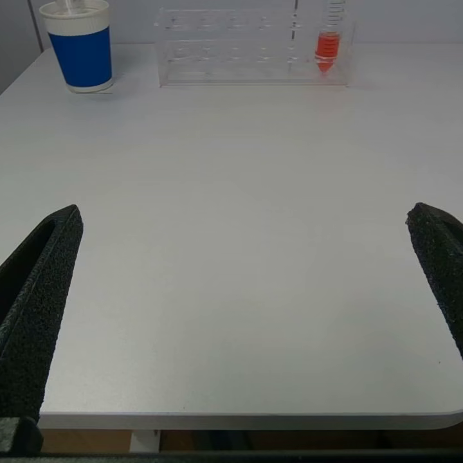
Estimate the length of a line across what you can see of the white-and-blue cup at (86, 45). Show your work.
Real size ≈ 6.4 cm
Edges: (53, 47), (109, 44)
Apparent size = √((109 - 53)² + (47 - 44)²) = 56 px
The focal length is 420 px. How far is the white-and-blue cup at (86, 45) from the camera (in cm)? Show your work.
Distance from the camera = focal length × real size / apparent size = 420 × 6.4 / 56 = 48.0 cm
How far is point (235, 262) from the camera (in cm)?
28.9
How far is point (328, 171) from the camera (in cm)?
37.5
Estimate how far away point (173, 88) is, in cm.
52.4
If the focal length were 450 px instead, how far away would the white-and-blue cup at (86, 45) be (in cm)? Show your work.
Distance from the camera = focal length × real size / apparent size = 450 × 6.4 / 56 = 51.4 cm
